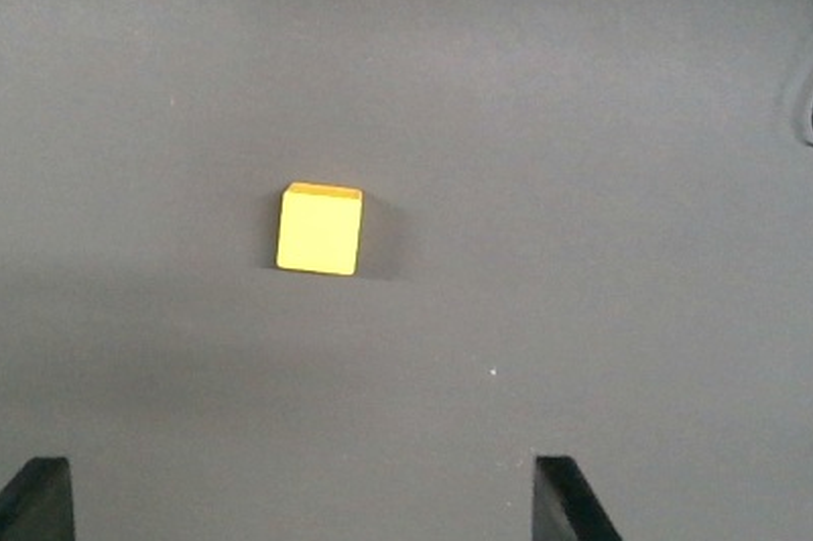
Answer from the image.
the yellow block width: 2 inches
